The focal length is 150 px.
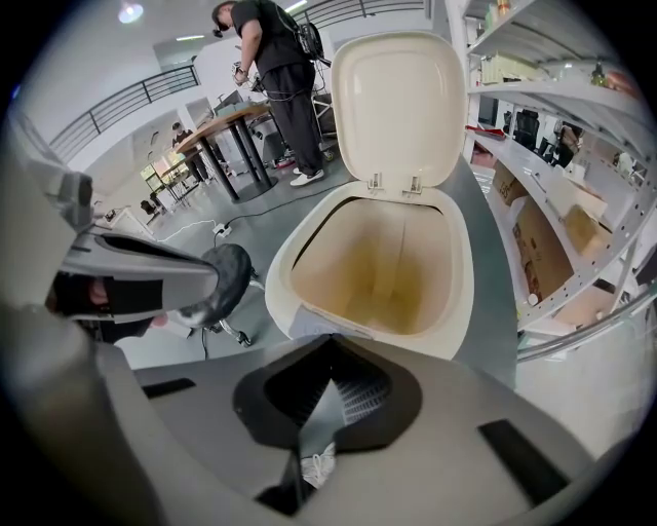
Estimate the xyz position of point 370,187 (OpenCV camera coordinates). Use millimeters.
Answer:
(71, -126, 255)

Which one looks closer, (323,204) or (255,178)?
(323,204)

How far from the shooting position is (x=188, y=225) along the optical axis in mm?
1528

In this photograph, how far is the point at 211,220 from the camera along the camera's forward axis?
134.7cm

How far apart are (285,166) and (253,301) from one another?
187.6 cm

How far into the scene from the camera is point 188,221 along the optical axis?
1.628 m

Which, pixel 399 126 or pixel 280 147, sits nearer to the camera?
pixel 399 126

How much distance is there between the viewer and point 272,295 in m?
0.154

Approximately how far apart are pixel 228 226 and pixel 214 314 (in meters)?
0.916

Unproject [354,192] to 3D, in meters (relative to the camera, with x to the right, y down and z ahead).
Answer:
(0.045, -0.119, 0.266)

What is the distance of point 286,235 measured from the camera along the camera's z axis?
0.874 m

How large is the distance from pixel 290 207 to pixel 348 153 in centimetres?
93.1

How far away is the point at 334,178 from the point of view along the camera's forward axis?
1244 millimetres

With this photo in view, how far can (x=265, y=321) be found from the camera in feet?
1.818

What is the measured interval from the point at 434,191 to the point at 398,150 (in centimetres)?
8.5

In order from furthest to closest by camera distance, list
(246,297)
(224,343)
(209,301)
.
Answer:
(246,297) > (224,343) > (209,301)

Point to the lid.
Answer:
(402, 102)

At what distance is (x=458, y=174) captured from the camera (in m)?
0.957
